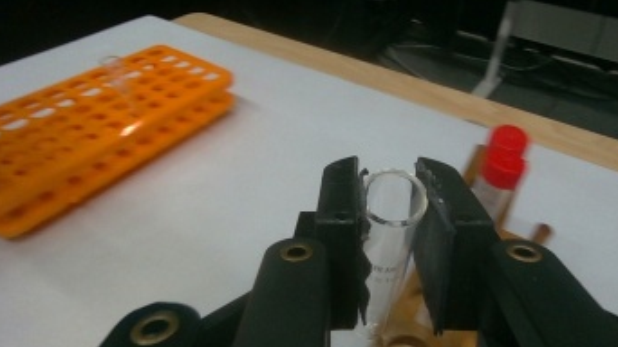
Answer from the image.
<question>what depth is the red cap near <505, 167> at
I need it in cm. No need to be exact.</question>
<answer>18 centimeters</answer>
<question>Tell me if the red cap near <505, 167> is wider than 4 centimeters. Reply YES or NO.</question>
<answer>NO</answer>
